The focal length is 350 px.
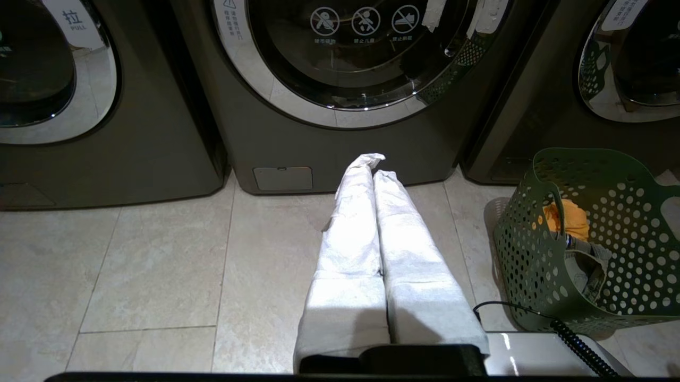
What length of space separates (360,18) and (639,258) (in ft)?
2.605

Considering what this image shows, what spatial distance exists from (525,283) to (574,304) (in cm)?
15.7

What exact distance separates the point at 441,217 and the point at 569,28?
562 mm

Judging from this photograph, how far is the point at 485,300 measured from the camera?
0.911 metres

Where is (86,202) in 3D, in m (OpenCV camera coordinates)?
(-0.734, 0.017, 0.994)

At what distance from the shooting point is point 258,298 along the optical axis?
0.907 metres

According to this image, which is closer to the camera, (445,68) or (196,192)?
(445,68)

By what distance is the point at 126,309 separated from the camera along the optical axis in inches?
34.62

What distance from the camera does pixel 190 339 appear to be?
0.847 meters

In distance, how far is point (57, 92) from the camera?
0.704 meters

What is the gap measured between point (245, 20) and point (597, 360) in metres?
0.848

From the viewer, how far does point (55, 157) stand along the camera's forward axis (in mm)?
837

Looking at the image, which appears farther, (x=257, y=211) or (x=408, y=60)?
(x=257, y=211)

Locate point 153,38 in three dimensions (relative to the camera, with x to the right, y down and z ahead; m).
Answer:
(-0.343, -0.292, 0.632)

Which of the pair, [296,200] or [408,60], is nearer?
[408,60]

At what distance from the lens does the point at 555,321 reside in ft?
2.061

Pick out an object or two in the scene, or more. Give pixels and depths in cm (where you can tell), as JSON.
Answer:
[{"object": "black coiled cable", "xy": [582, 349]}, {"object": "basket", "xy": [585, 239], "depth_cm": 91.0}]

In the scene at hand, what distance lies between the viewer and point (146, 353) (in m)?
0.826
